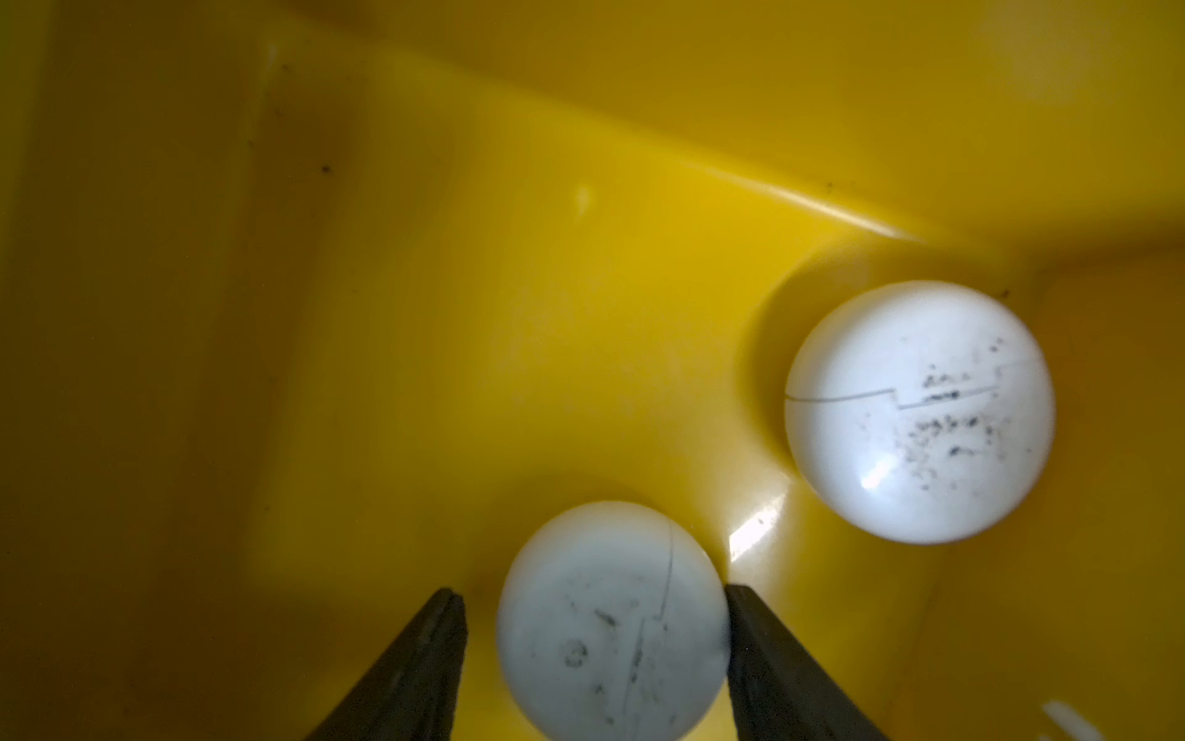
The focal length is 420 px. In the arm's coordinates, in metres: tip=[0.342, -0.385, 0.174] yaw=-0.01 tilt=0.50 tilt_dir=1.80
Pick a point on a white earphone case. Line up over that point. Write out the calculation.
White earphone case: pixel (610, 629)
Spot straight below the gripper: (592, 602)
Offset right in the picture ≈ 0.005 m
Offset up in the picture ≈ 0.004 m
Picture right, in the arm's axes = (cos(yaw), sin(yaw)) = (cos(-0.01), sin(-0.01)) = (1.000, -0.010)
Picture up, in the arm's axes = (-sin(yaw), cos(yaw)) = (0.010, 1.000)
Move = offset right × picture right + offset up × picture up = 0.005 × (1.000, -0.010) + 0.004 × (0.010, 1.000) = (0.005, 0.004) m
New position = tip + move = (0.342, -0.385) + (0.005, 0.004) = (0.347, -0.381) m
Distance to move = √(0.005² + 0.004²) = 0.006 m
Lined up to begin with (within 0.02 m)? 0.006 < 0.02, so yes
